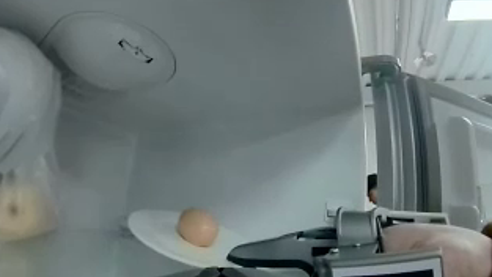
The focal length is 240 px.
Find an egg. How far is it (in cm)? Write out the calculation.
Pixel: (195, 227)
Opposite edges: (179, 217), (215, 235)
Apparent size = √((215 - 179)² + (235 - 217)²) = 40 px
Physical size ≈ 4.5 cm
Depth = focal length · physical size / apparent size = 240 · 4.5 / 40 = 27.0 cm
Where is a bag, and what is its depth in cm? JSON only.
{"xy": [2, 173], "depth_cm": 19.0}
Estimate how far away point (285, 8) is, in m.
0.150
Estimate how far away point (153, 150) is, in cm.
45.4
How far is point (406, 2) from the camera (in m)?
1.333
